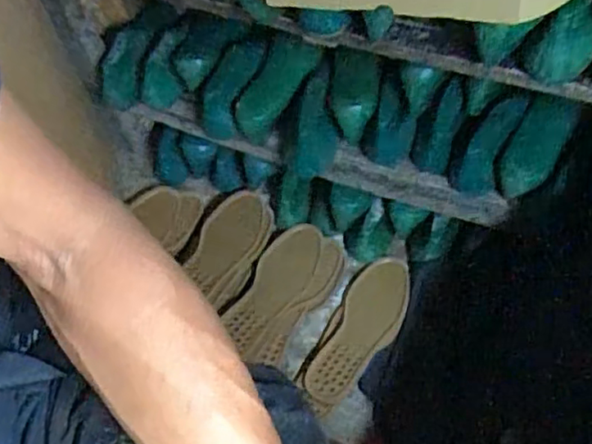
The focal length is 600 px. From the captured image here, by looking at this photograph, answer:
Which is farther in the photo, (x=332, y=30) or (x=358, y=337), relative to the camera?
(x=358, y=337)

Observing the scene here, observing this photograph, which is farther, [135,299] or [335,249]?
[335,249]

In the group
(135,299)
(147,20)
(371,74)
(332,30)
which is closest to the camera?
(135,299)

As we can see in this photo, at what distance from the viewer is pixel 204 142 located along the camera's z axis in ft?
3.553

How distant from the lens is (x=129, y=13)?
1.159 metres

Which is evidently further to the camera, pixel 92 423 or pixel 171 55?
pixel 171 55

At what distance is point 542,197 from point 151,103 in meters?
0.658

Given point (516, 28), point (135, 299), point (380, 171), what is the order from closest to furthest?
point (135, 299)
point (516, 28)
point (380, 171)

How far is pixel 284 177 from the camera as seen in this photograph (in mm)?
1043

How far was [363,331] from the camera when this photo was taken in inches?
37.77

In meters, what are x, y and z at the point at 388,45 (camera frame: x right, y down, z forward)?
(0.112, -0.213, 0.730)

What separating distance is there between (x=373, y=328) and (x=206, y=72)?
1.629ft

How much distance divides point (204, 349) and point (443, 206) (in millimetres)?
674

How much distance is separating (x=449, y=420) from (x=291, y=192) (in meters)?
0.451

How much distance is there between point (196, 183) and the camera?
1.164 m

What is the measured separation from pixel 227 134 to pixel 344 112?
0.731 feet

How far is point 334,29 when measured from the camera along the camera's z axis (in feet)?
2.345

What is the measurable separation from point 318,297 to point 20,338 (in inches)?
25.94

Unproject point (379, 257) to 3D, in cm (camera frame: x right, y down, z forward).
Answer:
(14.3, 6.1, 102.8)

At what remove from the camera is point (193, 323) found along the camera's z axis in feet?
1.049

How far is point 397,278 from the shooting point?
1001mm

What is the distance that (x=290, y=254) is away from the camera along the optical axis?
40.74 inches

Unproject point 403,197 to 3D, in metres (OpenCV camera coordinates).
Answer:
(0.169, -0.038, 0.948)
